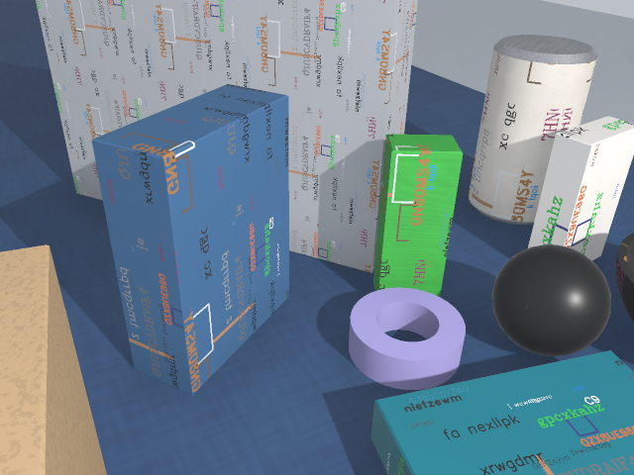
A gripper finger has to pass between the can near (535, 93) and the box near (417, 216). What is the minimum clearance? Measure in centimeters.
About 10 cm.
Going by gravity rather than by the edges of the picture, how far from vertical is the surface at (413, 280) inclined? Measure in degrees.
About 0 degrees.
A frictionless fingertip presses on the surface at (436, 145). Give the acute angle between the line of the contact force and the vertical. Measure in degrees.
About 0 degrees.
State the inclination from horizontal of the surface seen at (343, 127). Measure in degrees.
About 90 degrees.
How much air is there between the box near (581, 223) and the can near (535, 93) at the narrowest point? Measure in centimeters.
About 3 cm.
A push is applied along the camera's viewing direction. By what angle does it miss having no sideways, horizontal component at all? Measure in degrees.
About 59 degrees.
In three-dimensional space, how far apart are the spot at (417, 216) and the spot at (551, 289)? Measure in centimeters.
About 8 cm.
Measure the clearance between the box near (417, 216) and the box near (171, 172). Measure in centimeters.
About 5 cm.
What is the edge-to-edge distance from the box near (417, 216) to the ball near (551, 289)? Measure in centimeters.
About 3 cm.
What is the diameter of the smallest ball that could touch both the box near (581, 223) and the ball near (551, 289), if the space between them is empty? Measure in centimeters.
About 3 cm.
